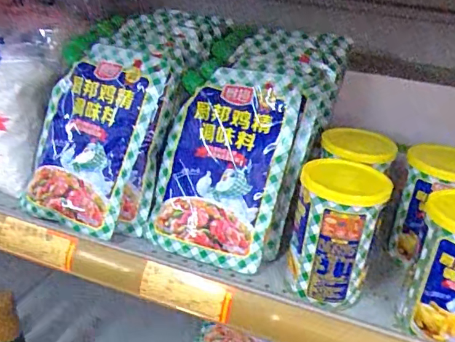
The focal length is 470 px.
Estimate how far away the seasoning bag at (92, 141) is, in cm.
48.8
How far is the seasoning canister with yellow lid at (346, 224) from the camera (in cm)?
41.9
